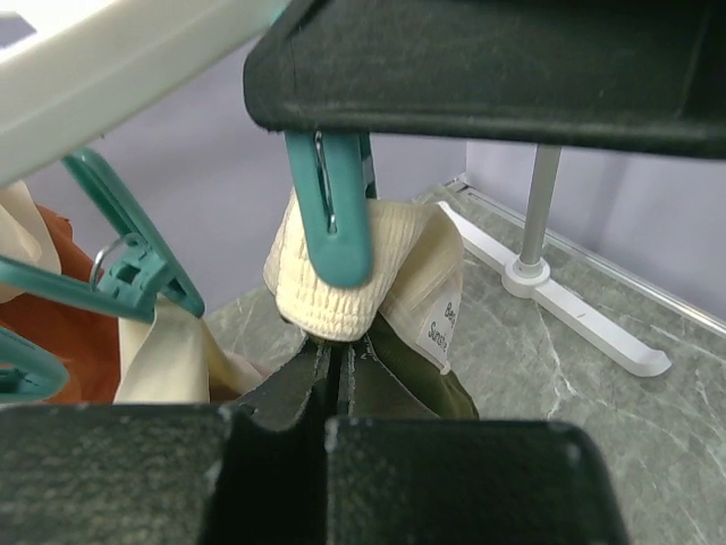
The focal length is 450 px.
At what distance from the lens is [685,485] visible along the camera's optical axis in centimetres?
39.7

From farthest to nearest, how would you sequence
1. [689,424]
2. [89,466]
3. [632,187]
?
[632,187] > [689,424] > [89,466]

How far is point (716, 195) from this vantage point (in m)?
0.493

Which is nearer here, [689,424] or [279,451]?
[279,451]

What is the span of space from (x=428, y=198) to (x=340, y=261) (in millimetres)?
672

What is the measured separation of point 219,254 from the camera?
57.9 centimetres

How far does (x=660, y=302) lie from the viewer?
1.797ft

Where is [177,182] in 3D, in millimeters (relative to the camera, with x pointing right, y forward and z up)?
(-206, 494, 104)

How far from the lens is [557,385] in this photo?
0.479 m

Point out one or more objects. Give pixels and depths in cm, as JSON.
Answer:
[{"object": "teal clothespin", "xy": [335, 209], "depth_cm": 9.5}, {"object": "underwear", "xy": [391, 241], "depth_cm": 11.2}]

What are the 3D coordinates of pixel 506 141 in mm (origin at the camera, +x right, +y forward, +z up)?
(23, 70, 21)

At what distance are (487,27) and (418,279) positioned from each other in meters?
0.075

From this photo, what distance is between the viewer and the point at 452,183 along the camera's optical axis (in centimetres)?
77.8

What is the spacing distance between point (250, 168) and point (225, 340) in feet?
0.721

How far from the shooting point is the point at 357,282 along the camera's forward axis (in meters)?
0.103

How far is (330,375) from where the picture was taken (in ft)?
0.317

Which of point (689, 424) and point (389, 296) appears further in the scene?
point (689, 424)
